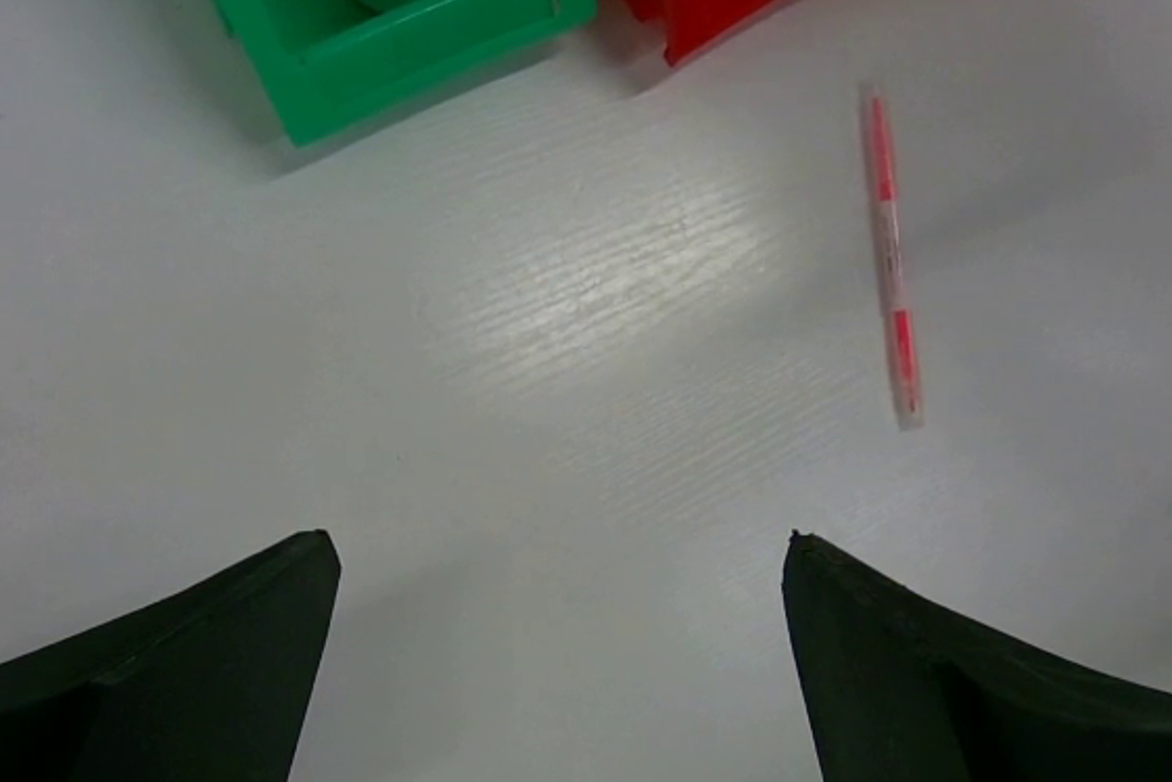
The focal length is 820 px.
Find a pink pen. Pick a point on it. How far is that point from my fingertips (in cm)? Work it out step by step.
Where the fingertips would meet: at (551, 554), depth ≈ 14.9 cm
Pink pen: at (903, 352), depth ≈ 36.7 cm
Forward = object depth - fingertip depth = 36.7 - 14.9 = 21.8 cm
Right of the fingertips ≈ 14.8 cm
Down from the fingertips ≈ -6.4 cm
Total distance = √(forward² + right² + down²) = √(21.8² + 14.8² + (-6.4)²) = 27.1 cm
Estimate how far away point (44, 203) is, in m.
0.28
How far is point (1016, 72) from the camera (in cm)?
37.6
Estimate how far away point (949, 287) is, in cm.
37.1
